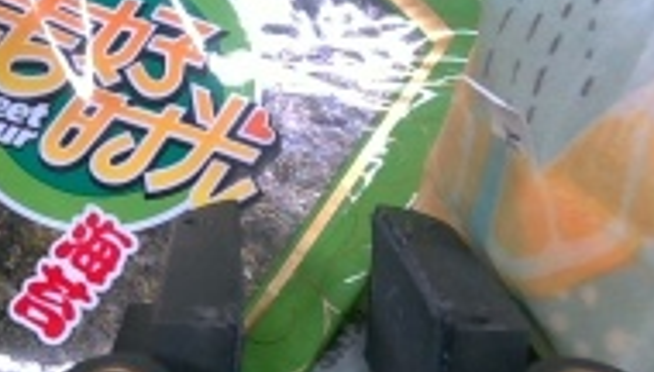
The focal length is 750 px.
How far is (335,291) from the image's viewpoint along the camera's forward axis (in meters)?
0.098

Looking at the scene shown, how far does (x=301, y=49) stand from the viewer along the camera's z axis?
0.125m

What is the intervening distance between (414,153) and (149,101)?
4.4cm

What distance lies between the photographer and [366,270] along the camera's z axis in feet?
0.319

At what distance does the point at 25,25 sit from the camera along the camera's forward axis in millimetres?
124

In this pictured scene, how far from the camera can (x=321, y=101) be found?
0.121 meters

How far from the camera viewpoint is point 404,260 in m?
0.081

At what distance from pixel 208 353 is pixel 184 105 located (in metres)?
0.059

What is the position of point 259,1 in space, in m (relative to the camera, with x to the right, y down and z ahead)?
(-0.012, -0.031, 0.128)

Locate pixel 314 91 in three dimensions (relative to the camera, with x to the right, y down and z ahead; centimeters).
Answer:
(-0.2, -1.5, 12.2)

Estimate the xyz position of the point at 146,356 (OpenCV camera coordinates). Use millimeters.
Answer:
(-18, 17, 71)

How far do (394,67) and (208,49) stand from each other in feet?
0.100

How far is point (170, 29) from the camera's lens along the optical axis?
0.411 ft

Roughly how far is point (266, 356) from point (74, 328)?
2.9 cm

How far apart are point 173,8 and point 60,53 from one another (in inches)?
0.81

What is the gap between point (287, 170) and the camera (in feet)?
0.384

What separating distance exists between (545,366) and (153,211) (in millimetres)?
67

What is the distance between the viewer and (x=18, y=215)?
0.115 meters
